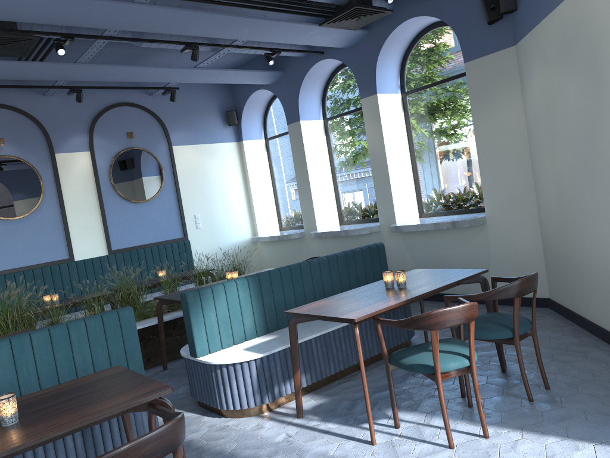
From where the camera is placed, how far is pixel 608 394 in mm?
3289

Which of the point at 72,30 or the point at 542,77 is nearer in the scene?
the point at 542,77

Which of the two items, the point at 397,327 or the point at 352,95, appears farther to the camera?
the point at 352,95

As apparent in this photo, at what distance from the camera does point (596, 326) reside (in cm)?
433

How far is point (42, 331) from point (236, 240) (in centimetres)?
589

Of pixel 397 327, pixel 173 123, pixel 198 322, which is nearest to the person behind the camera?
pixel 397 327

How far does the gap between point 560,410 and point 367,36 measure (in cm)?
506

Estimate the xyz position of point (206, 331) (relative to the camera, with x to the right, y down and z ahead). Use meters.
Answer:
(-0.75, 0.78, 4.01)

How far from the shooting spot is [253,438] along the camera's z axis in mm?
3470

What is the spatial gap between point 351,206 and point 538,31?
157 inches

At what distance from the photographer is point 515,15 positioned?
515cm

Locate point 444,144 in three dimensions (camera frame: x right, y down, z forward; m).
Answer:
(1.77, -1.07, 6.68)

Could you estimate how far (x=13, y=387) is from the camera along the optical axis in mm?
3173

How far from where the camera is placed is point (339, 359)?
4.28 meters

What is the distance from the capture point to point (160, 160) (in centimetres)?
838

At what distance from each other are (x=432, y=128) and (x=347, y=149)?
158 centimetres

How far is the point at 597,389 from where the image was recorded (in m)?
3.39

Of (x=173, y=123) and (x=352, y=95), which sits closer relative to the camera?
(x=352, y=95)

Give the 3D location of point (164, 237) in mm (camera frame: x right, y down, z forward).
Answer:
(-2215, 136, 8343)

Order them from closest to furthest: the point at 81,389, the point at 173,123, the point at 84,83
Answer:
1. the point at 81,389
2. the point at 84,83
3. the point at 173,123

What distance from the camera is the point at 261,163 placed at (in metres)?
9.47

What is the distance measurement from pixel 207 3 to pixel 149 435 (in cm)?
512

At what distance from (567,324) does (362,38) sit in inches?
164
